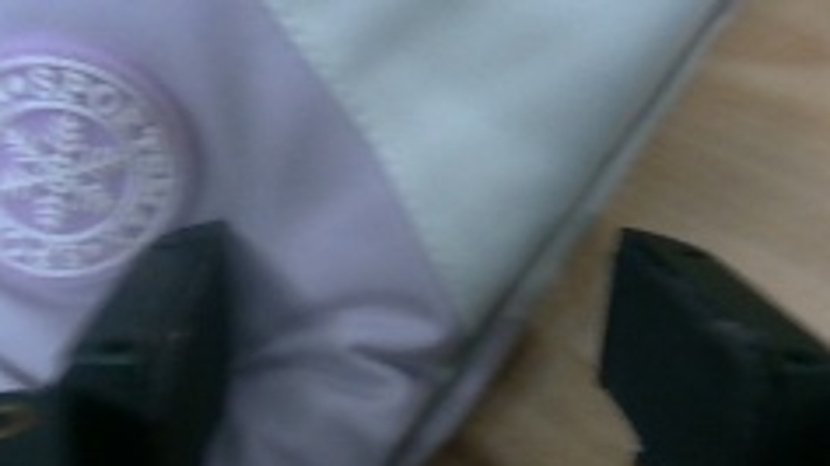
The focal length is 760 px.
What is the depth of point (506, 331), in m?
0.12
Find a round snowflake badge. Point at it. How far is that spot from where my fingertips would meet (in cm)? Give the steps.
Where the fingertips would meet: at (402, 296), depth ≈ 11.2 cm
Round snowflake badge: at (57, 152), depth ≈ 8.8 cm
Ahead = object depth − fingertip depth = 8.8 − 11.2 = -2.4 cm
Right of the fingertips ≈ -4.2 cm
Down from the fingertips ≈ -1.8 cm
Distance = √(ahead² + right² + down²) = √((-2.4)² + (-4.2)² + (-1.8)²) = 5.2 cm
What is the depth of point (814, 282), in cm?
12.2
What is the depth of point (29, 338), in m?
0.10
